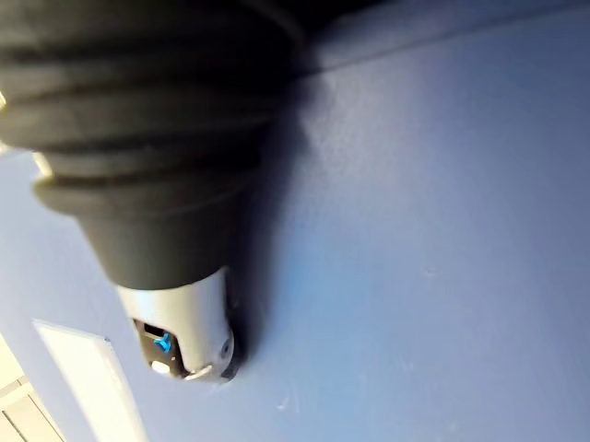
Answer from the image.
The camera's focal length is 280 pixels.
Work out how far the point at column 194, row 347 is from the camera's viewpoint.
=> Approximately 10.8 centimetres.
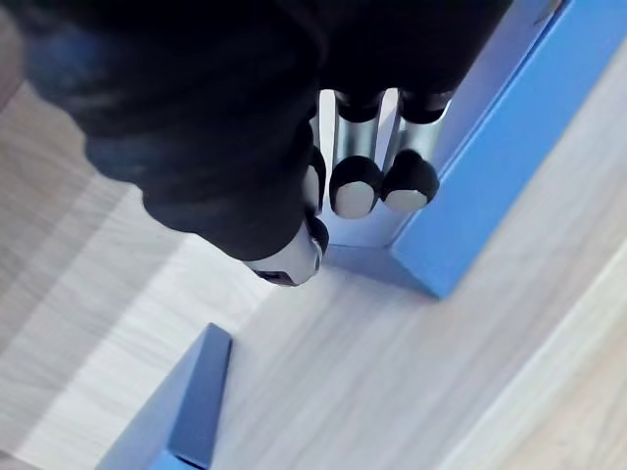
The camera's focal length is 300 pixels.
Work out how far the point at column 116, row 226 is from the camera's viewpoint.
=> Approximately 37.0 centimetres.
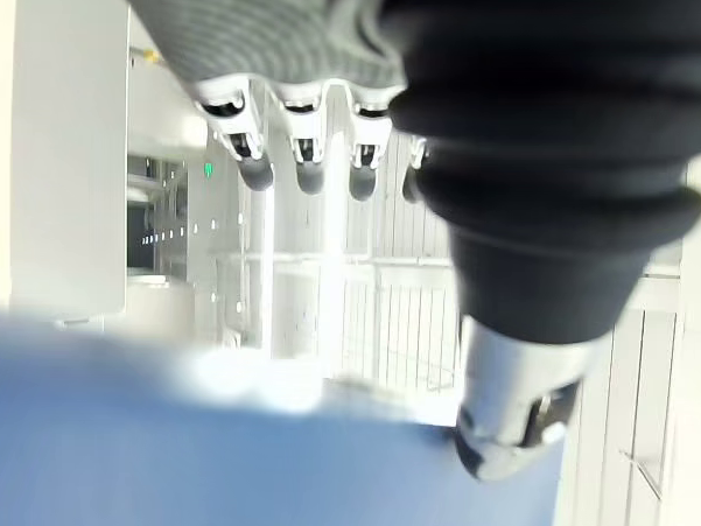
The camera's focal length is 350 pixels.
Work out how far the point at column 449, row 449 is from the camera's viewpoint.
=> Approximately 10.9 centimetres.
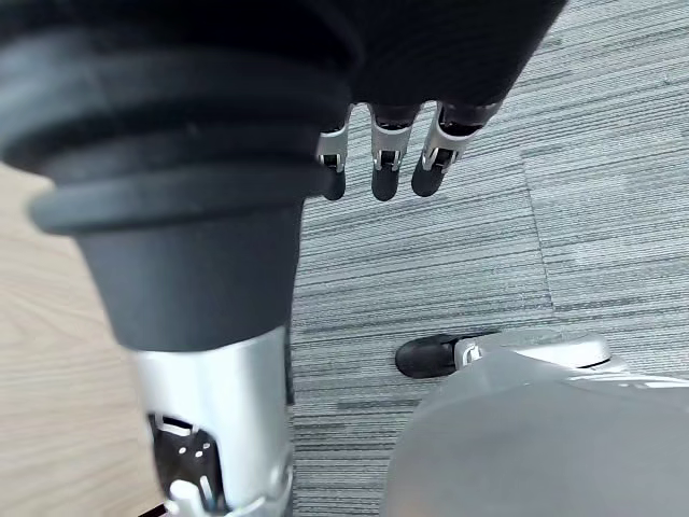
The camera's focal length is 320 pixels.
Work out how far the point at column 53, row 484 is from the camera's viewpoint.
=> Approximately 31.4 centimetres.
